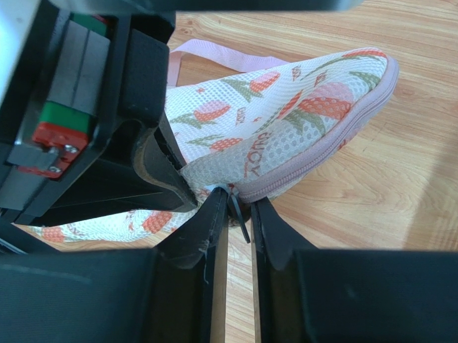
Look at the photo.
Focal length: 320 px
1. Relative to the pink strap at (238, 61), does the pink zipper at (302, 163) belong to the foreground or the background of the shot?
the foreground
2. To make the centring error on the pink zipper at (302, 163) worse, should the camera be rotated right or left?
left
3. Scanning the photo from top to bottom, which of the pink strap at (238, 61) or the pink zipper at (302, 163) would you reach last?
the pink zipper
